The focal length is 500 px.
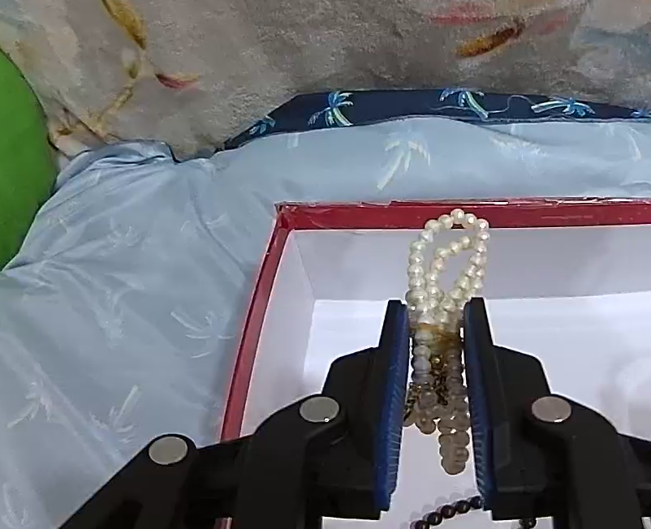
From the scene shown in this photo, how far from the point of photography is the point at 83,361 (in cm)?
33.9

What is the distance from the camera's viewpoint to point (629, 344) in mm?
281

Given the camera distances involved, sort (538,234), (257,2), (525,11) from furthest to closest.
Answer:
1. (257,2)
2. (525,11)
3. (538,234)

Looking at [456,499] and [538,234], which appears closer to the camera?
[456,499]

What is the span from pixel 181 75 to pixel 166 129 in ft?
0.236

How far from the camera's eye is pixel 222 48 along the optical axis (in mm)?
368

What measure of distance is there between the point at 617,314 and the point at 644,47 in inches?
8.53

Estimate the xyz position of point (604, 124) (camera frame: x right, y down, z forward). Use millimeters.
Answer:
(216, -106, 335)

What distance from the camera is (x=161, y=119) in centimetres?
44.4

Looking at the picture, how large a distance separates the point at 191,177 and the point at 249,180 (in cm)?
6.4

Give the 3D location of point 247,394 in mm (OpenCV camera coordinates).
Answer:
(-38, 61, 229)

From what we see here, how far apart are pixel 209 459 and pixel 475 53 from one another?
35.7 cm

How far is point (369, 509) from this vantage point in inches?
2.95

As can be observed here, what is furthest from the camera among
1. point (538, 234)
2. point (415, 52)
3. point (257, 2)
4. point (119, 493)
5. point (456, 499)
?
point (415, 52)

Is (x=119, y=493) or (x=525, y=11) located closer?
(x=119, y=493)

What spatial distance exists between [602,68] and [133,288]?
0.416 m

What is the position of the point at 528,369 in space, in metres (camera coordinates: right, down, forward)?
(0.038, 0.022, 0.091)

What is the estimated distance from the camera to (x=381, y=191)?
352 millimetres

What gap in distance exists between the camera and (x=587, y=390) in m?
0.269

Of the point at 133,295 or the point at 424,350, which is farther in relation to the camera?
the point at 133,295

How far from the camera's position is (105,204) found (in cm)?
43.0

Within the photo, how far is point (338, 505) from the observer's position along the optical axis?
76 millimetres

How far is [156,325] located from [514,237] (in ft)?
0.823
